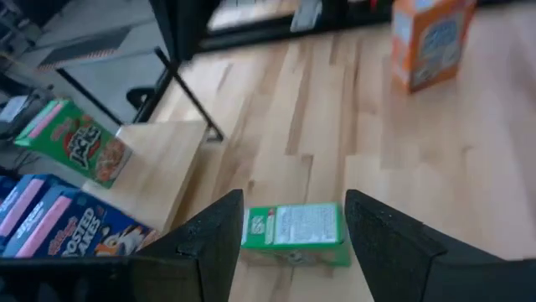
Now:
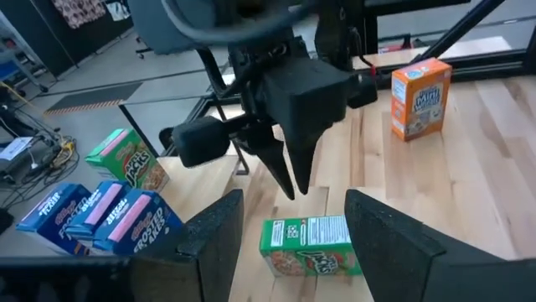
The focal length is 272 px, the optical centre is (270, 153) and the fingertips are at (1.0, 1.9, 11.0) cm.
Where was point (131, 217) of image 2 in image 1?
[46, 228]
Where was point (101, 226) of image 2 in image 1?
[12, 240]
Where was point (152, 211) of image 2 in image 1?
[78, 215]
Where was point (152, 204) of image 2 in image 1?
[75, 207]
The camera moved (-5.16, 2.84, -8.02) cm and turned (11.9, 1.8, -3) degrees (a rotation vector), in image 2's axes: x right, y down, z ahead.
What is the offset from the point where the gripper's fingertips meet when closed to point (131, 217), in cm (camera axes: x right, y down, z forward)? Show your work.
In image 1: (46, 228)
Lens distortion: small
With the camera's turn undone = (46, 228) rotated by (-11.9, -1.8, 3) degrees = (6, 283)
Disparity in x = 6 - 131 = -125 px
Pixels from centre = 6 - 270 = -264 px
Depth = (focal length * move right - pixels from centre * move ahead) / disparity = (272 * (-5.16) - (-264) * (-8.02)) / (-125) = (-1403.52 - 2117.28) / (-125) = -3520.8 / (-125) = 28.2 cm
Right of the camera = (x - centre x) * depth / focal length = (131 - 270) * 28.2 / 272 = -14.4 cm
Down from the camera = (y - centre y) * depth / focal length = (217 - 153) * 28.2 / 272 = 6.6 cm
Offset = (right, down, depth) - fingertips = (-14.4, 6.6, 28.2) - (1.0, 1.9, 11.0) = (-15.4, 4.7, 17.2) cm
If I closed now, would that point be between the fingertips? no
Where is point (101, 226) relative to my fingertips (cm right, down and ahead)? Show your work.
In image 1: (12, 240)
Lens distortion: small
With the camera's turn undone = (12, 240) rotated by (-11.9, -1.8, 3) degrees = (-36, 296)
Disparity in x = -36 - 101 = -137 px
Pixels from centre = -36 - 270 = -306 px
Depth = (focal length * move right - pixels from centre * move ahead) / disparity = (272 * (-5.16) - (-306) * (-8.02)) / (-137) = (-1403.52 - 2454.12) / (-137) = -3857.64 / (-137) = 28.2 cm
Right of the camera: about -17.7 cm
Down from the camera: about 7.7 cm
Offset = (right, down, depth) - fingertips = (-17.7, 7.7, 28.2) - (1.0, 1.9, 11.0) = (-18.7, 5.8, 17.2) cm
If I closed now, would that point be between the fingertips? no
